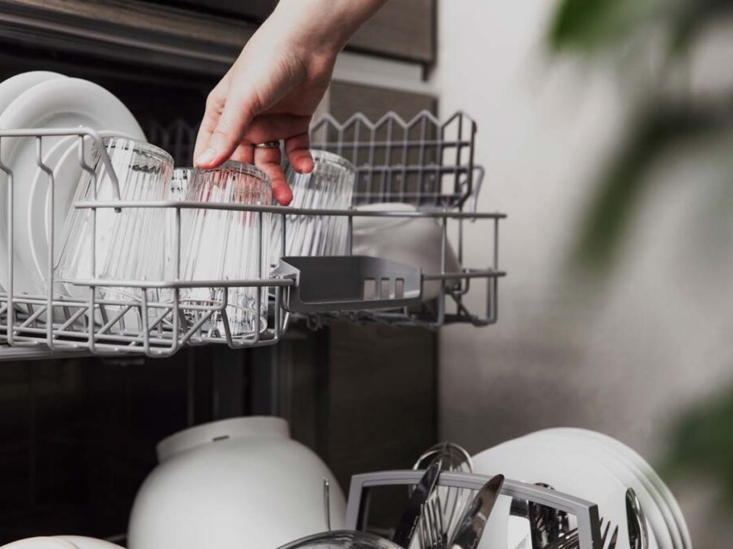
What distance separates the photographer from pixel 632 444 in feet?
3.30

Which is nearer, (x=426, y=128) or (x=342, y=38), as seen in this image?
(x=342, y=38)

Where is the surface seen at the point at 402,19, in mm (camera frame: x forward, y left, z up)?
(1069, -45, 318)

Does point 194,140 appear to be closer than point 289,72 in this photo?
No

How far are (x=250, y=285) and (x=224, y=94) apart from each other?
0.24 meters

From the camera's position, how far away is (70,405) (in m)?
0.87

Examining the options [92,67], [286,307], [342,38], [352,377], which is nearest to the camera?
[286,307]

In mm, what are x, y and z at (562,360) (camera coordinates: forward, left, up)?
(1058, -242, -106)

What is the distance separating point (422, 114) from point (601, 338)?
348 millimetres

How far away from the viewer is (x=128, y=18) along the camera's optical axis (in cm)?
75

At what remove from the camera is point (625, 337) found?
1006mm

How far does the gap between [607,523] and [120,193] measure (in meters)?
0.44

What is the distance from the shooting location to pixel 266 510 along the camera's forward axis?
2.21ft

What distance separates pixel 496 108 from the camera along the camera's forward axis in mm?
1097

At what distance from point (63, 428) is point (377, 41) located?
562 mm

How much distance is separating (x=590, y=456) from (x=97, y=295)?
42 centimetres

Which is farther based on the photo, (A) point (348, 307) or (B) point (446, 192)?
(B) point (446, 192)

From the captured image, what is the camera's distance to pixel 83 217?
558 millimetres

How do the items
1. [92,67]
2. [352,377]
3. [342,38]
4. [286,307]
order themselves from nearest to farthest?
[286,307] < [342,38] < [92,67] < [352,377]

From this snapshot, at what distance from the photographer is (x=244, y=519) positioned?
660mm

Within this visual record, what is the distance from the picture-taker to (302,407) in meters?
0.95

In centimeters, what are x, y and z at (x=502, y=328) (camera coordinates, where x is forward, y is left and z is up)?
(110, -17, -7)

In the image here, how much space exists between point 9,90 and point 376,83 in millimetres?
528
